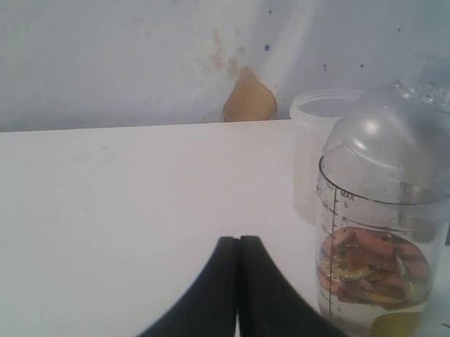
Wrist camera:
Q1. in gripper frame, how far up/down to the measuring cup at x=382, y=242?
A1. Down by 6.3 centimetres.

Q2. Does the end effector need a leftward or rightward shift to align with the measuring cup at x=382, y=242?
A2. Right.

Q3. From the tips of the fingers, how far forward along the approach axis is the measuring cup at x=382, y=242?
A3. About 10.5 centimetres.

